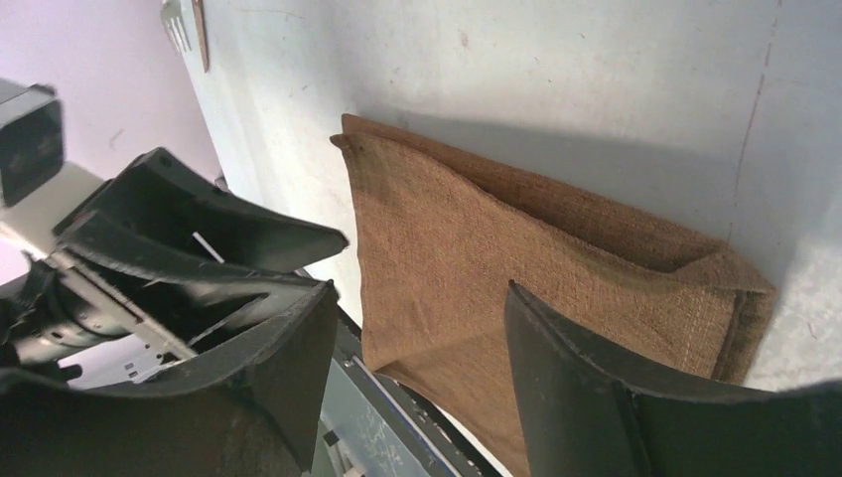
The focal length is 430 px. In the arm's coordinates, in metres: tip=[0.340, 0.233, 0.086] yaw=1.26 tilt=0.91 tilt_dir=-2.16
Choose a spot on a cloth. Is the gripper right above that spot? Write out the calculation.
Cloth: at (472, 224)
Going straight down, the gripper lands at: (531, 223)
Error right in the picture ≈ -0.036 m
Error up in the picture ≈ -0.022 m
Picture right, in the arm's axes = (cos(yaw), sin(yaw)) = (cos(1.26), sin(1.26)) = (0.306, 0.952)
Picture up, in the arm's axes = (-sin(yaw), cos(yaw)) = (-0.952, 0.306)
Move = error right × picture right + error up × picture up = -0.036 × (0.306, 0.952) + (-0.022) × (-0.952, 0.306) = (0.010, -0.041) m
New position = tip + move = (0.340, 0.233) + (0.010, -0.041) = (0.350, 0.192) m
Length of the move = √(0.010² + (-0.041)²) = 0.042 m
Lined up (within 0.02 m)? 0.042 ≥ 0.02, so no
